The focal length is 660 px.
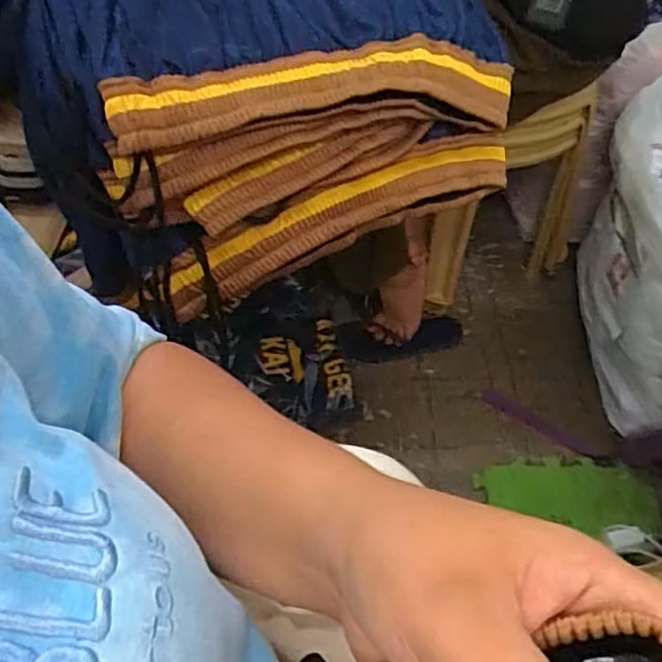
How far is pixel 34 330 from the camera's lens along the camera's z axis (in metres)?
0.253

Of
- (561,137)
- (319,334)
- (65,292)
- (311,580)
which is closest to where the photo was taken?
(311,580)

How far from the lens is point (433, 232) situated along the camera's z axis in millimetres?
1075

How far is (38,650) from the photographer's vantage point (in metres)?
0.160

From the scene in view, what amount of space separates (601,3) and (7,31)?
670 millimetres

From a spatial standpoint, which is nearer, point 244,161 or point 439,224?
point 244,161

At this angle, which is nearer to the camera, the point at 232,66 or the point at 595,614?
the point at 595,614

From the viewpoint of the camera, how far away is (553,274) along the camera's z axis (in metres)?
1.300

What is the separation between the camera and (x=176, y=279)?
0.488 metres

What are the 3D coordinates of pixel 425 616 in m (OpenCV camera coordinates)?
(0.024, 0.071, 0.171)

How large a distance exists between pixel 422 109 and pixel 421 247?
627 mm

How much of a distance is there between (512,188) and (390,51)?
93.3 cm

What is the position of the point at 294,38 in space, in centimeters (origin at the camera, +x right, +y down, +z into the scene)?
(-2.6, -20.3, 44.2)

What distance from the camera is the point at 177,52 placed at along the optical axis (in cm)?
41.1

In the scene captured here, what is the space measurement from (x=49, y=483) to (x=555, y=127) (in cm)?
95.1

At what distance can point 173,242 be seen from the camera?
1.543 feet

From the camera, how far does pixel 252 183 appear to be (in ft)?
1.512

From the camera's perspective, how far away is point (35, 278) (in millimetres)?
261

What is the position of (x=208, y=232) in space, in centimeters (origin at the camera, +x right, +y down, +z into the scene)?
(-8.8, -7.1, 47.0)

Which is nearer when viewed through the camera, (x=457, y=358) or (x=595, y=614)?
(x=595, y=614)

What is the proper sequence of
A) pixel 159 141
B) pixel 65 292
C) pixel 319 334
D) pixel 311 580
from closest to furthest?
pixel 311 580 < pixel 65 292 < pixel 159 141 < pixel 319 334

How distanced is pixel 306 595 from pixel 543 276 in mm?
1165

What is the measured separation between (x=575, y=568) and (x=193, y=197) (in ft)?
1.155
